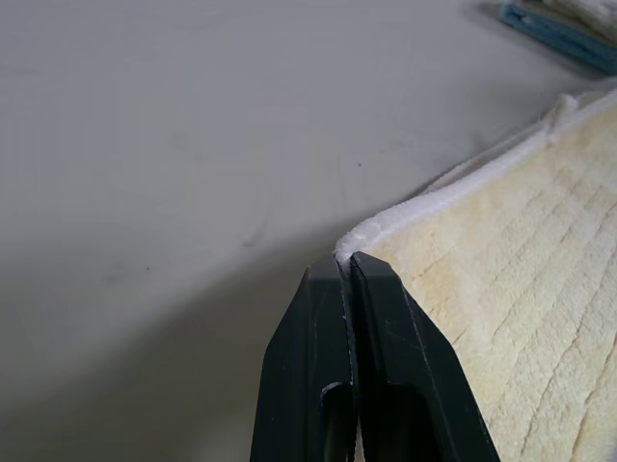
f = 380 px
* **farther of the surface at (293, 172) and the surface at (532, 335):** The surface at (293, 172).
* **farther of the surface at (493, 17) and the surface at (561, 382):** The surface at (493, 17).
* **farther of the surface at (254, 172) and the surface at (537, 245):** The surface at (254, 172).
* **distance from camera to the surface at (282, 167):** 8in.
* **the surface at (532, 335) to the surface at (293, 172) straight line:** 5in.
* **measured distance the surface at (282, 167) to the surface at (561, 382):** 6in.
